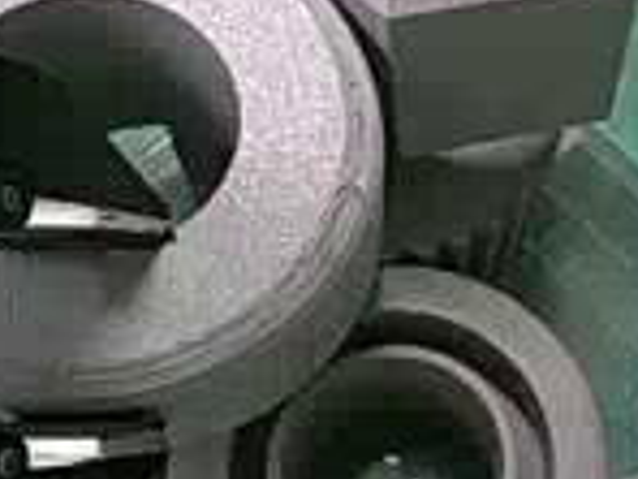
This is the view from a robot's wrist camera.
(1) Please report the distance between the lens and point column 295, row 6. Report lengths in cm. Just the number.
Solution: 16.9
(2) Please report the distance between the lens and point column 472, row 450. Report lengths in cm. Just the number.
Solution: 24.3
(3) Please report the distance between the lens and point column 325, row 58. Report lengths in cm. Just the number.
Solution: 16.4
